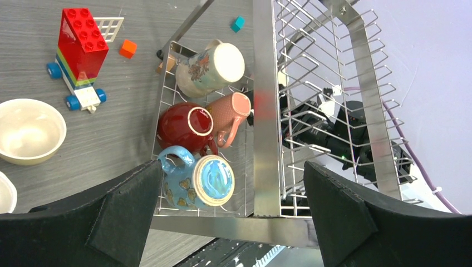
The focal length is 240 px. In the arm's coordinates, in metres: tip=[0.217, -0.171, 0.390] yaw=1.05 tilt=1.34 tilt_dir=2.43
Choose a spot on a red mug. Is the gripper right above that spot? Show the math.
Red mug: at (186, 120)
Spot straight below the gripper: (99, 209)
Gap right in the picture ≈ 0.086 m
Gap up in the picture ≈ 0.150 m
Picture right, in the arm's axes = (cos(yaw), sin(yaw)) = (cos(1.05), sin(1.05)) = (0.498, 0.867)
Picture up, in the arm's axes = (-sin(yaw), cos(yaw)) = (-0.867, 0.498)
Move = gap right · picture right + gap up · picture up = 0.086 · (0.498, 0.867) + 0.150 · (-0.867, 0.498) = (-0.087, 0.149) m
New position = tip + move = (0.217, -0.171) + (-0.087, 0.149) = (0.130, -0.022) m
Distance to move = √((-0.087)² + 0.149²) = 0.173 m
Lined up (within 0.02 m)? 0.173 ≥ 0.02, so no
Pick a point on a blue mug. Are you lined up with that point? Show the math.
Blue mug: at (198, 181)
Spot straight below the gripper: (99, 209)
Gap right in the picture ≈ 0.100 m
Gap up in the picture ≈ 0.038 m
Picture right, in the arm's axes = (cos(yaw), sin(yaw)) = (cos(1.05), sin(1.05)) = (0.498, 0.867)
Picture up, in the arm's axes = (-sin(yaw), cos(yaw)) = (-0.867, 0.498)
Move = gap right · picture right + gap up · picture up = 0.100 · (0.498, 0.867) + 0.038 · (-0.867, 0.498) = (0.017, 0.106) m
New position = tip + move = (0.217, -0.171) + (0.017, 0.106) = (0.234, -0.065) m
Distance to move = √(0.017² + 0.106²) = 0.107 m
Lined up (within 0.02 m)? 0.107 ≥ 0.02, so no
